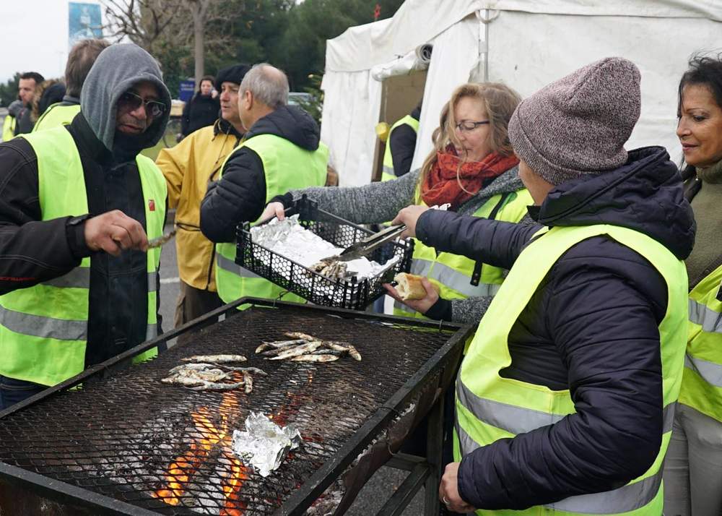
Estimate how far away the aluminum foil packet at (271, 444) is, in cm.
149.9
